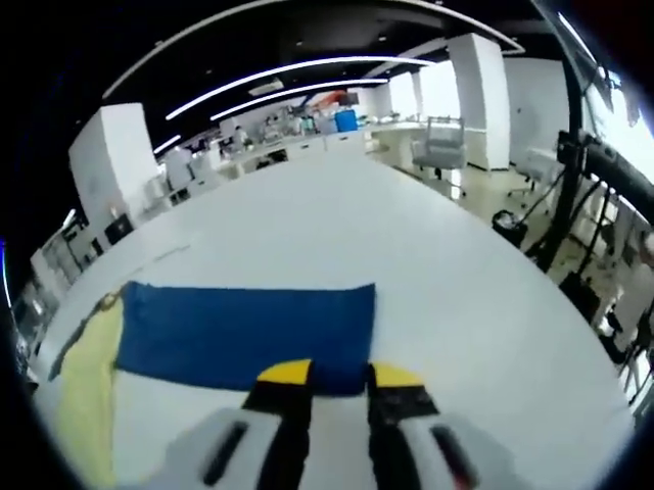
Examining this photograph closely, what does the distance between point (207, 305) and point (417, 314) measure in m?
0.21

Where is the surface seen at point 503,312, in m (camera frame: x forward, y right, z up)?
(0.131, 0.132, -0.039)

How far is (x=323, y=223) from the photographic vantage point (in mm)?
301

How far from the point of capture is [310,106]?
476.1 cm

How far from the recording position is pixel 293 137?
4835 mm

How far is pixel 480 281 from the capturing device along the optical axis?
0.16 metres

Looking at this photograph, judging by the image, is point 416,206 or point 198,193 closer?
point 416,206

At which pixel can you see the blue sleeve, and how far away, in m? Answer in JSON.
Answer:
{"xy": [245, 332], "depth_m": 0.168}

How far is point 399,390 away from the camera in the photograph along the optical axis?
82 millimetres

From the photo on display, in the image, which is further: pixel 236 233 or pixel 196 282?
pixel 236 233

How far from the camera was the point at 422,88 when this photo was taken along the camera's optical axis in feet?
12.38

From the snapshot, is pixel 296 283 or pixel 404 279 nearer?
pixel 404 279

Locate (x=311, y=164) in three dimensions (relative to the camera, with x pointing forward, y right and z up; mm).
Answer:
(686, -91, 341)

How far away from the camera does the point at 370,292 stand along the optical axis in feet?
0.59

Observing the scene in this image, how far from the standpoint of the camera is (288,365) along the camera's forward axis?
0.333 ft

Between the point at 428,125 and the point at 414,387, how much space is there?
8.985 feet

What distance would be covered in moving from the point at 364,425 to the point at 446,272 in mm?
146

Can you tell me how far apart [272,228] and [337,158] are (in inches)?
19.43
